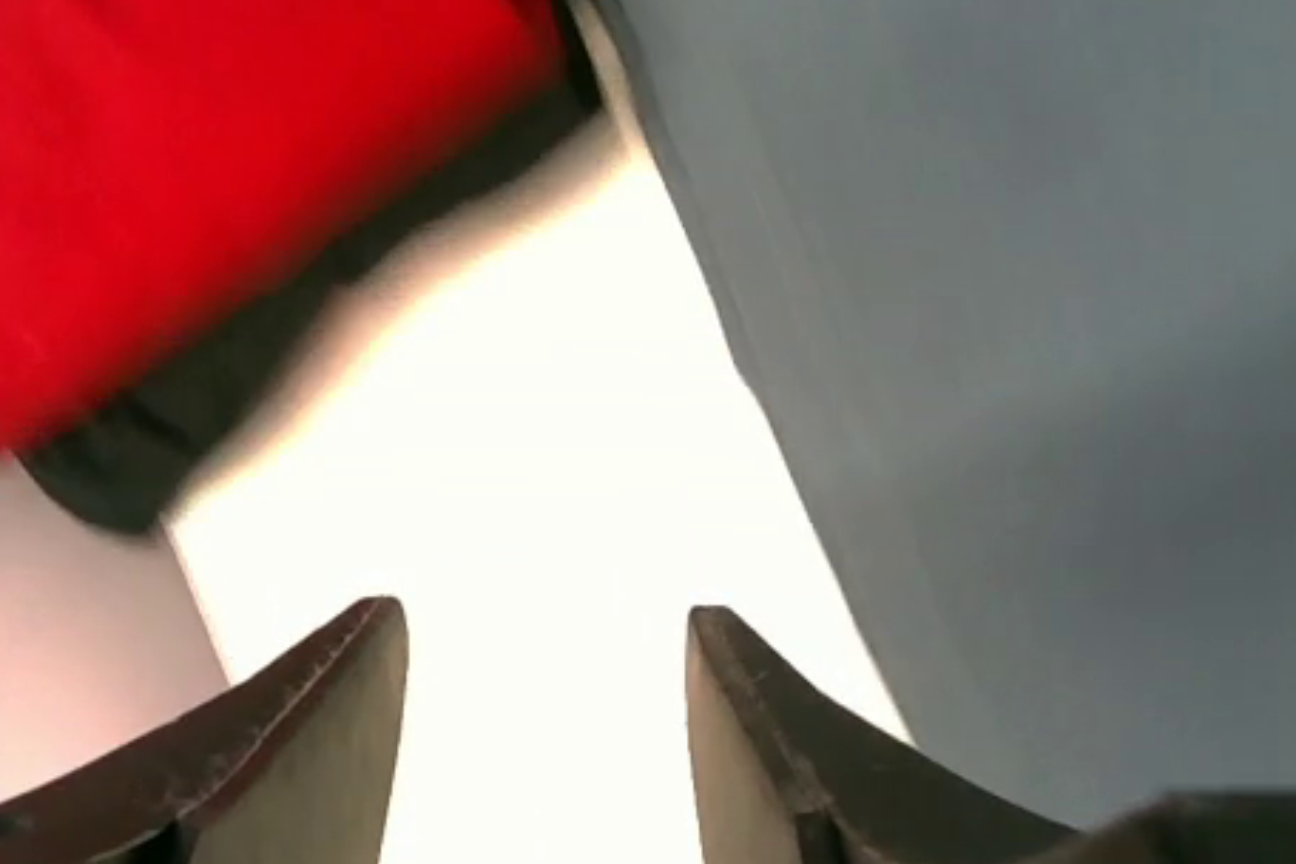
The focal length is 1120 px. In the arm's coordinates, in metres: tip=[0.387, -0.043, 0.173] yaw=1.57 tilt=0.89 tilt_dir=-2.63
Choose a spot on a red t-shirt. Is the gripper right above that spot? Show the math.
Red t-shirt: at (115, 52)
Going straight down, the gripper lands at: (881, 491)
Offset right in the image ≈ -0.176 m
Offset up in the image ≈ 0.110 m
Image right, in the arm's axes = (cos(yaw), sin(yaw)) = (cos(1.57), sin(1.57)) = (0.001, 1.000)
Image up, in the arm's axes = (-sin(yaw), cos(yaw)) = (-1.000, 0.001)
Move = offset right · image right + offset up · image up = -0.176 · (0.001, 1.000) + 0.110 · (-1.000, 0.001) = (-0.110, -0.176) m
Target = tip + move = (0.387, -0.043) + (-0.110, -0.176) = (0.277, -0.219) m
Distance to move = √((-0.110)² + (-0.176)²) = 0.208 m
Lined up (within 0.02 m)? 0.208 ≥ 0.02, so no
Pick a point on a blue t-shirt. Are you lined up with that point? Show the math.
Blue t-shirt: at (1053, 223)
Going straight down, the gripper lands at: (881, 491)
Offset right in the image ≈ 0.038 m
Offset up in the image ≈ 0.065 m
Image right, in the arm's axes = (cos(yaw), sin(yaw)) = (cos(1.57), sin(1.57)) = (0.001, 1.000)
Image up, in the arm's axes = (-sin(yaw), cos(yaw)) = (-1.000, 0.001)
Move = offset right · image right + offset up · image up = 0.038 · (0.001, 1.000) + 0.065 · (-1.000, 0.001) = (-0.065, 0.038) m
Target = tip + move = (0.387, -0.043) + (-0.065, 0.038) = (0.322, -0.005) m
Distance to move = √((-0.065)² + 0.038²) = 0.075 m
Lined up (within 0.02 m)? 0.075 ≥ 0.02, so no
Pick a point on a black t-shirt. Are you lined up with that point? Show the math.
Black t-shirt: at (171, 407)
Going straight down, the gripper lands at: (881, 491)
Offset right in the image ≈ -0.216 m
Offset up in the image ≈ 0.016 m
Image right, in the arm's axes = (cos(yaw), sin(yaw)) = (cos(1.57), sin(1.57)) = (0.001, 1.000)
Image up, in the arm's axes = (-sin(yaw), cos(yaw)) = (-1.000, 0.001)
Move = offset right · image right + offset up · image up = -0.216 · (0.001, 1.000) + 0.016 · (-1.000, 0.001) = (-0.016, -0.216) m
Target = tip + move = (0.387, -0.043) + (-0.016, -0.216) = (0.371, -0.259) m
Distance to move = √((-0.016)² + (-0.216)²) = 0.217 m
Lined up (within 0.02 m)? 0.217 ≥ 0.02, so no
